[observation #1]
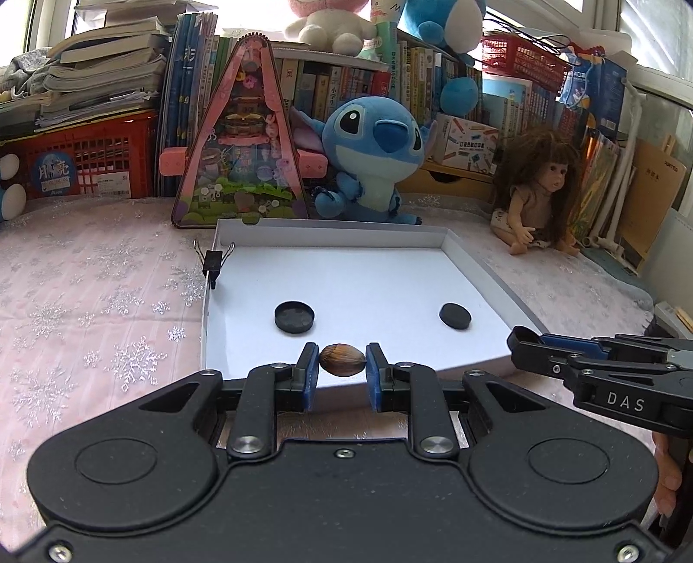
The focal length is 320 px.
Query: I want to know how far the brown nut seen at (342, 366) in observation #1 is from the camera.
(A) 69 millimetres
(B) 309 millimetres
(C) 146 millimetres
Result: (C)
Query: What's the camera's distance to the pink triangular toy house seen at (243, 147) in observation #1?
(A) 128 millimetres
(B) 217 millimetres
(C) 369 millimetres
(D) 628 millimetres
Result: (C)
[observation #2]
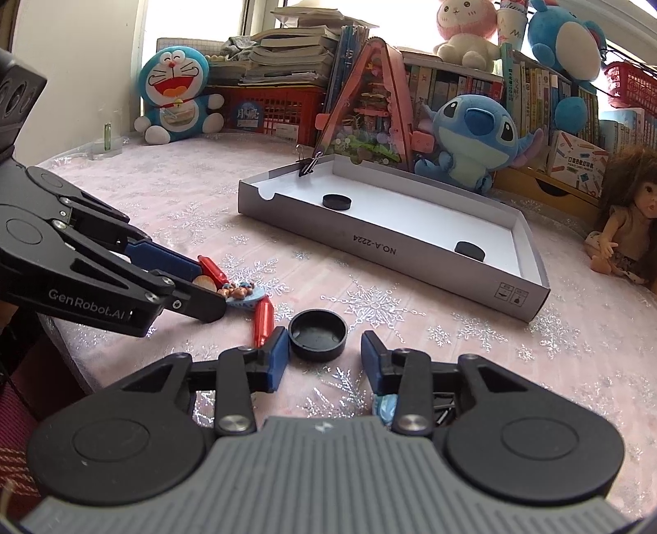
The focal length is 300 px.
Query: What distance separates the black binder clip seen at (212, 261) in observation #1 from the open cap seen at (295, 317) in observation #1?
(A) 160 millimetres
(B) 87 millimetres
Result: (B)
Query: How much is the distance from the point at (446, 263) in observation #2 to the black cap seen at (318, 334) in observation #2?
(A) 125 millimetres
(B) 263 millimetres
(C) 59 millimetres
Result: (A)
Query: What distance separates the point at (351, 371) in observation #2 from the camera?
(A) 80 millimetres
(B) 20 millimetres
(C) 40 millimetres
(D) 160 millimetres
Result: (D)
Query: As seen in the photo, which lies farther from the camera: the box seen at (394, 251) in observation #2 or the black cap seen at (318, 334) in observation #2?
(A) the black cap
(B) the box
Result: (B)
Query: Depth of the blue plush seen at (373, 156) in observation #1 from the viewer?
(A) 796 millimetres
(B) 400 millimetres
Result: (B)
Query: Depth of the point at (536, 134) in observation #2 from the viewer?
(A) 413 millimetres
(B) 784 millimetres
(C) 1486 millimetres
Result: (A)
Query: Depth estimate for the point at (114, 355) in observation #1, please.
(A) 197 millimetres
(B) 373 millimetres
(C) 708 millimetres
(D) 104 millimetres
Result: (A)
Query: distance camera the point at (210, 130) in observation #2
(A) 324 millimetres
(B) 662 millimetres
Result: (B)
